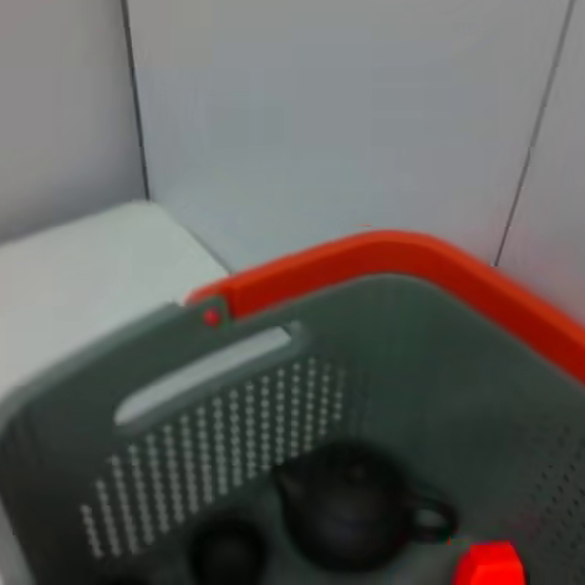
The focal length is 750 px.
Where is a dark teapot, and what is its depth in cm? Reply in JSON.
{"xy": [354, 510], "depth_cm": 41.9}
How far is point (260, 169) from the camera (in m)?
0.545
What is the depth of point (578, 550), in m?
0.394
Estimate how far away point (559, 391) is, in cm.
35.9
